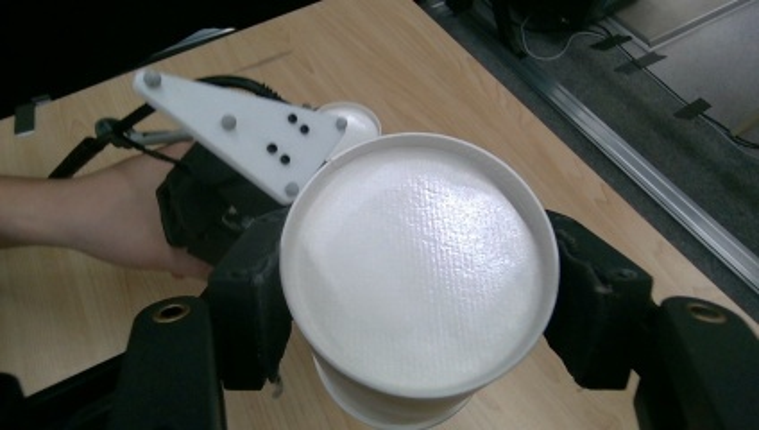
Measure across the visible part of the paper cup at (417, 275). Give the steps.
Actual size ≈ 5.4 cm
Endpoints: (331, 160), (495, 379)
Apparent size = √((495 - 331)² + (379 - 160)²) = 274 px
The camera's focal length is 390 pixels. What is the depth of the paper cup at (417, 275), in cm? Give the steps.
Distance = focal length × actual size / apparent size = 390 × 5.4 / 274 = 7.7 cm
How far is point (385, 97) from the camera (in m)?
0.482
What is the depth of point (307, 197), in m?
0.082
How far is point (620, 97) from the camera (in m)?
1.455
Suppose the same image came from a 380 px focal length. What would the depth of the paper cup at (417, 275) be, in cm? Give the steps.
Distance = focal length × actual size / apparent size = 380 × 5.4 / 274 = 7.5 cm
